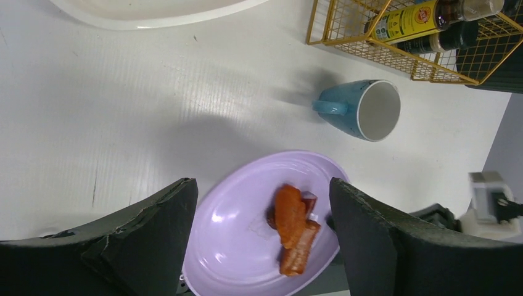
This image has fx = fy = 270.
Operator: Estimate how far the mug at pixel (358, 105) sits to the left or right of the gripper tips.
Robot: 11.6 cm to the right, more or less.
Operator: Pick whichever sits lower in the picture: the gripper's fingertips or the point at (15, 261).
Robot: The point at (15, 261) is lower in the picture.
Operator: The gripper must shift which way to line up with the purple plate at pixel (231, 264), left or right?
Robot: Left!
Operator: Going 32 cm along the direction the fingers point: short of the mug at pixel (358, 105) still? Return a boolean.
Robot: false
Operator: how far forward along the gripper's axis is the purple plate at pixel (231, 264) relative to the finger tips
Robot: That'd be 0.6 cm.
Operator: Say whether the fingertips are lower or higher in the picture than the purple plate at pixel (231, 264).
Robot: The fingertips are higher in the picture.
